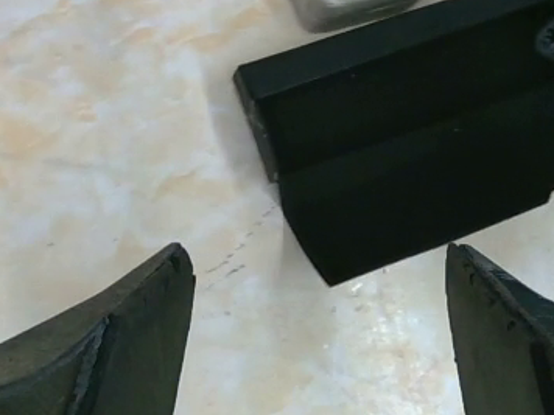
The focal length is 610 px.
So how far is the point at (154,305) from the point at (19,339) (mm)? 29 millimeters.
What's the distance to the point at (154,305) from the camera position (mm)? 118 millimeters.
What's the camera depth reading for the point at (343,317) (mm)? 278 millimeters.
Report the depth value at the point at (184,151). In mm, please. 274 millimeters.
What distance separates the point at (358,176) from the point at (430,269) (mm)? 58 millimeters.
